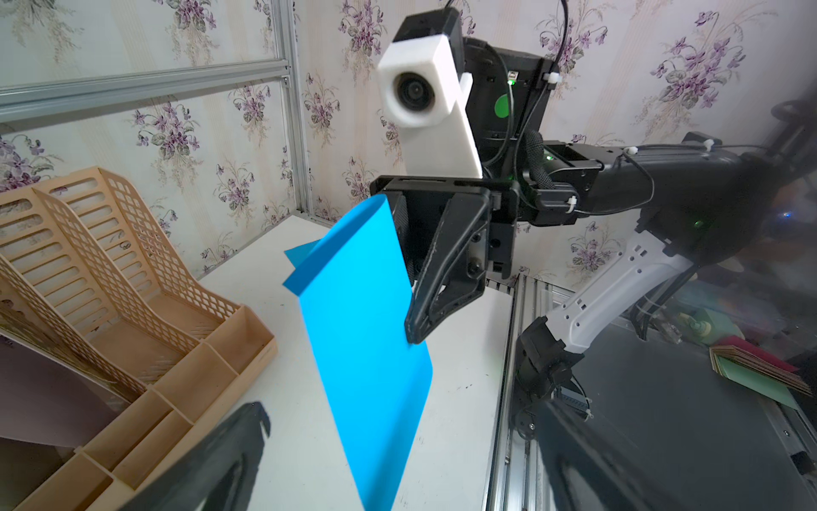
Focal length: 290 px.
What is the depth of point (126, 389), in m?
0.46
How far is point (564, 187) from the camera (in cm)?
24.7
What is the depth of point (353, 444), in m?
0.09
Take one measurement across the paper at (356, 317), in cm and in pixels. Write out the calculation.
Physical size ≈ 10.0 cm
Endpoints: (332, 228), (400, 480)
Size in pixels = √((400 − 332)² + (480 − 228)²) = 261 px
